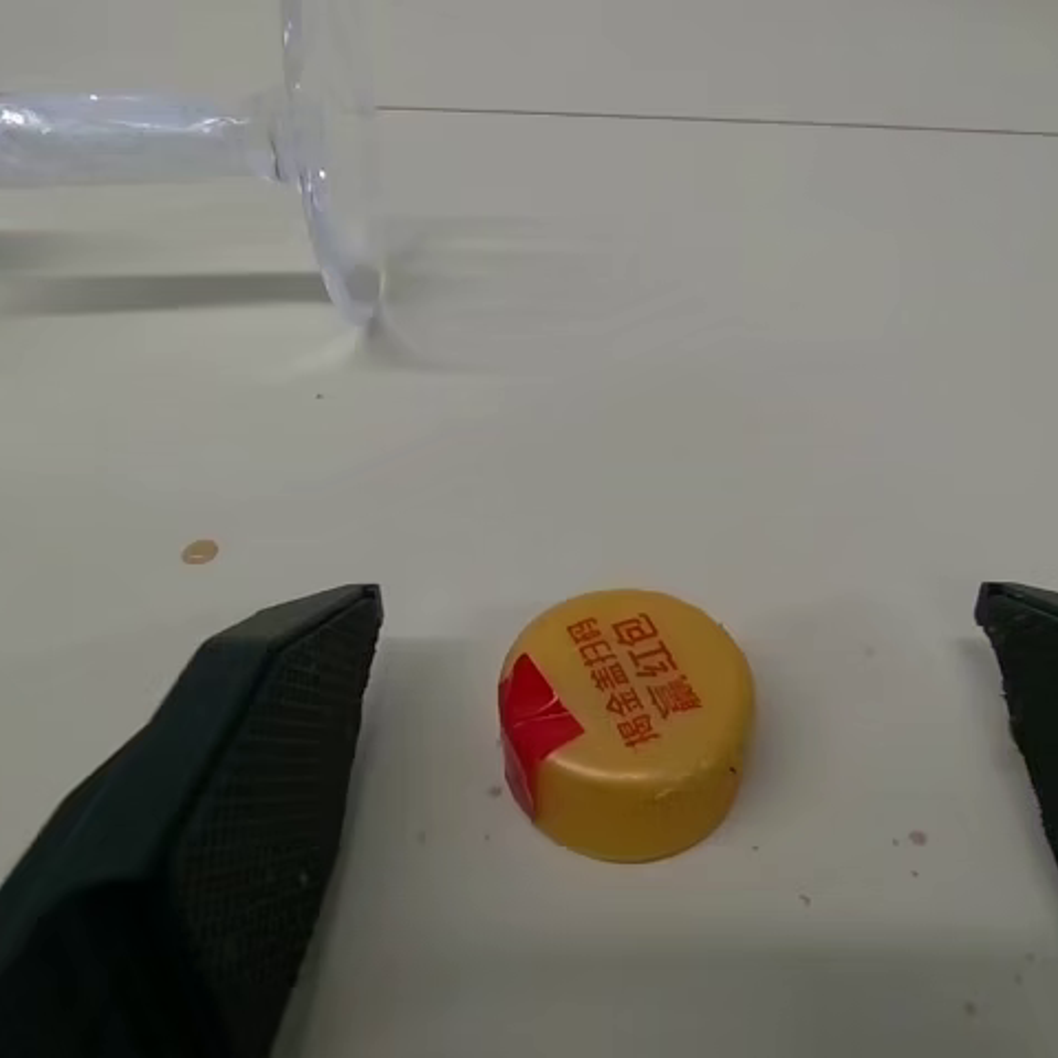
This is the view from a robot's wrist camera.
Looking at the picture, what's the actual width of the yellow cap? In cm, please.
2.7
